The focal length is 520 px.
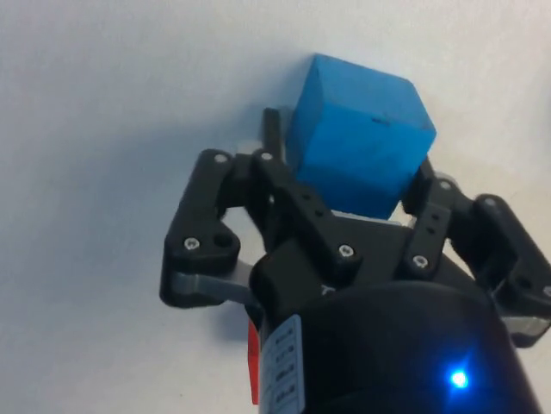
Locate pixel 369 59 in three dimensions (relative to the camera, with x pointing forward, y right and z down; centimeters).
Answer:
(24.4, 4.3, -7.2)

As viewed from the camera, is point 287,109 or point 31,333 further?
point 31,333

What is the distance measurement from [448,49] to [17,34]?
0.633ft

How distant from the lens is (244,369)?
0.40m

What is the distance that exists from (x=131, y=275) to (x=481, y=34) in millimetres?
237

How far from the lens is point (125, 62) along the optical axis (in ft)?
0.79

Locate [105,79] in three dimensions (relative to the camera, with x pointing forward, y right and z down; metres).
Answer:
(0.247, -0.080, -0.064)

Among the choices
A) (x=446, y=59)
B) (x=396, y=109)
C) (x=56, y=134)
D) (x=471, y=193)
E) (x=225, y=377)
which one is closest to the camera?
(x=396, y=109)

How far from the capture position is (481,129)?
0.27 m

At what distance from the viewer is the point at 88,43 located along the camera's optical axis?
9.30 inches

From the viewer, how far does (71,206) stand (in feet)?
0.97

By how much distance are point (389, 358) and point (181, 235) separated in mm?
74

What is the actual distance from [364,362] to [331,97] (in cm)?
12.5

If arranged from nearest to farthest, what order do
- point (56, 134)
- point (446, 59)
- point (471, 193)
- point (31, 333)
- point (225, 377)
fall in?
point (446, 59) < point (56, 134) < point (471, 193) < point (31, 333) < point (225, 377)

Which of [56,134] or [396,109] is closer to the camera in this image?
[396,109]

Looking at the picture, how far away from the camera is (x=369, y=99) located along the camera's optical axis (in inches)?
8.41

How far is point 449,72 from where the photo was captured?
0.25 meters

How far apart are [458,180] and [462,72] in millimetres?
64

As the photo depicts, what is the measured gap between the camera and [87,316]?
13.92 inches

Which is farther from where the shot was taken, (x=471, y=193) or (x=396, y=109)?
(x=471, y=193)

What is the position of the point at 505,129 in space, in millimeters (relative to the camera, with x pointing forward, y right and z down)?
(269, 116, -44)

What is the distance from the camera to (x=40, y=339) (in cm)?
36.8

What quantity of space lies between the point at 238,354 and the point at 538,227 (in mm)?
218
